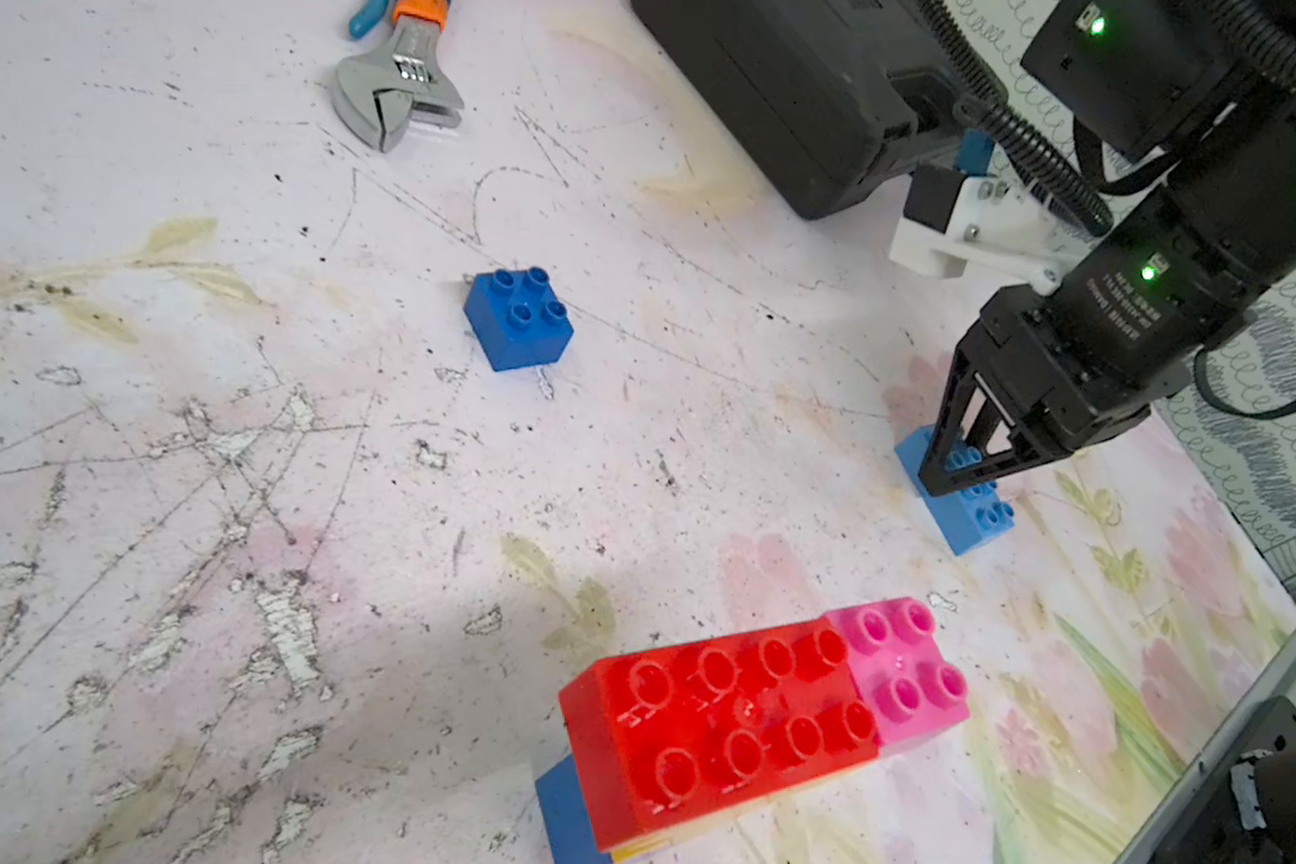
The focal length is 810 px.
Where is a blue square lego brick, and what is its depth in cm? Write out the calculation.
Pixel: (518, 316)
Edge pixels: (475, 332), (562, 304)
Size in pixels = sqrt((562 - 475)**2 + (332 - 304)**2) = 91 px
Real size ~ 3.6 cm
Depth = focal length * real size / size in pixels = 810 * 3.6 / 91 = 32.0 cm
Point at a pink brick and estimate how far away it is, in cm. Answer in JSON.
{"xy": [909, 686], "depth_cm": 18.5}
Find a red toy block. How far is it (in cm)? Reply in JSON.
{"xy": [717, 720], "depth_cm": 16.3}
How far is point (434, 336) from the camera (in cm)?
32.1
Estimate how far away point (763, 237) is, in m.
0.466
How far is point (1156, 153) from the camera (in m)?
0.312
